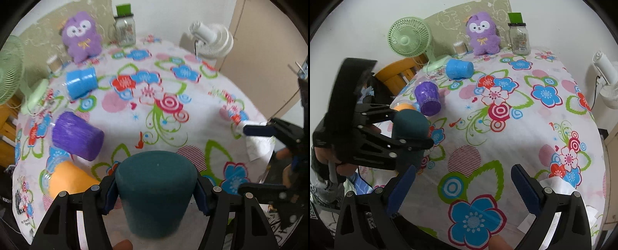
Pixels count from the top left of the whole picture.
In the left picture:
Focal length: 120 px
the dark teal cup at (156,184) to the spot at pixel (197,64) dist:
37.3 cm
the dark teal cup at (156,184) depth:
7.2 cm
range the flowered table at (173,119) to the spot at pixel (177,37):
72.5 cm
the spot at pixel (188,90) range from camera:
25.3 cm
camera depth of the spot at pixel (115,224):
13.9 cm
